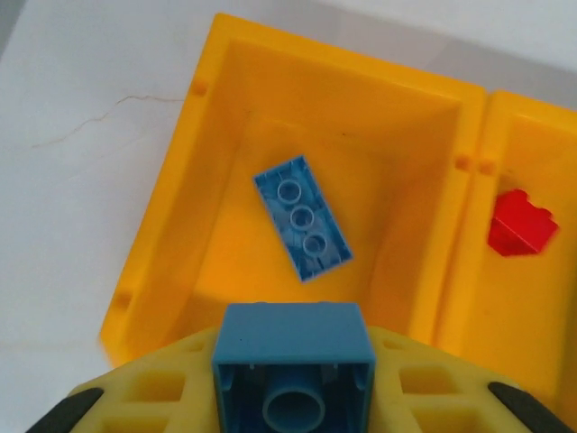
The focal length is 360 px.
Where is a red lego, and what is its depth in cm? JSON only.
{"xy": [521, 224], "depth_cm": 18.4}
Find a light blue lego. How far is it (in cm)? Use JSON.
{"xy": [294, 346], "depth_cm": 7.3}
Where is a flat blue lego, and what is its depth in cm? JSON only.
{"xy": [302, 216], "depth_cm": 19.0}
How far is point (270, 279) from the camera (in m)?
0.208
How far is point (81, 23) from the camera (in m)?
0.230
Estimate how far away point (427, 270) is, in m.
0.136
